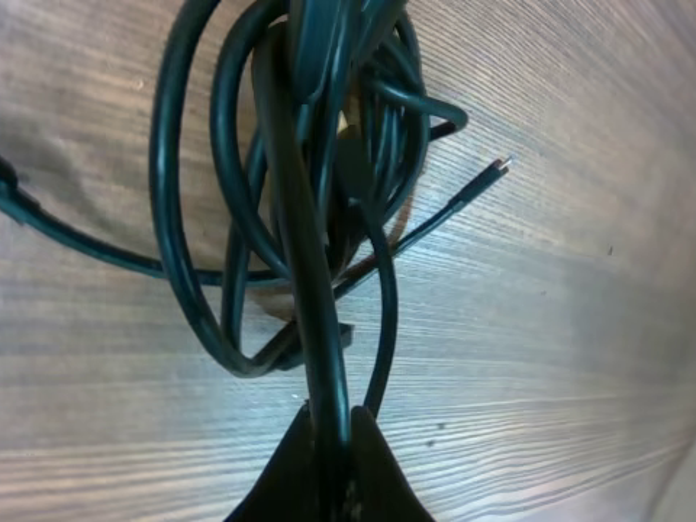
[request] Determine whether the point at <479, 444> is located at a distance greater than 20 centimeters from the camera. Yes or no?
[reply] yes
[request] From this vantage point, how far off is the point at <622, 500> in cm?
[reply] 66.2
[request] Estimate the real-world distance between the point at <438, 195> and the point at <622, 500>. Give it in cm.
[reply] 66.0
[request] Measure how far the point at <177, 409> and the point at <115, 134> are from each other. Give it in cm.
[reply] 11.8
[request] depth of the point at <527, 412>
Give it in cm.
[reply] 38.6
